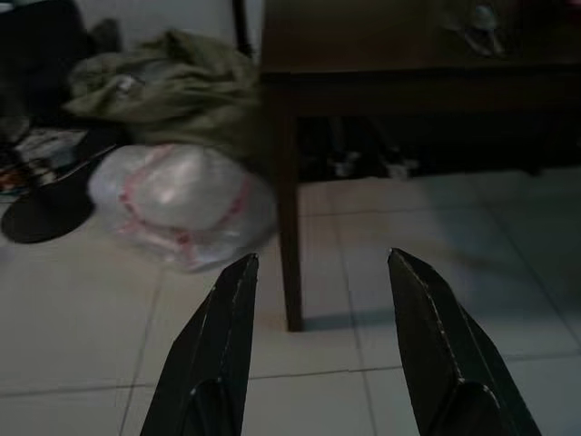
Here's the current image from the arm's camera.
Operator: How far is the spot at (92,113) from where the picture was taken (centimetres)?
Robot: Looks like 106.1 cm.
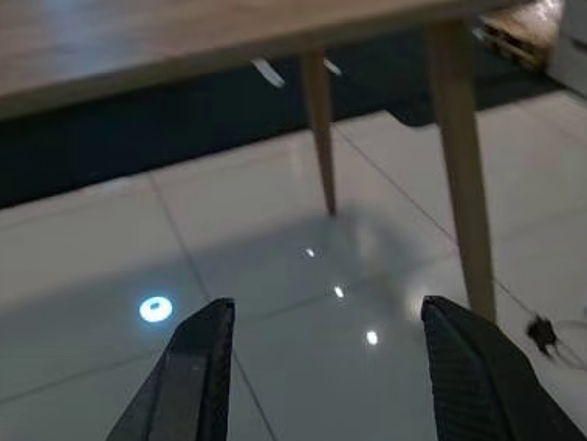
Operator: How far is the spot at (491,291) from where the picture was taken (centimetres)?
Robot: Looks like 86.6 cm.
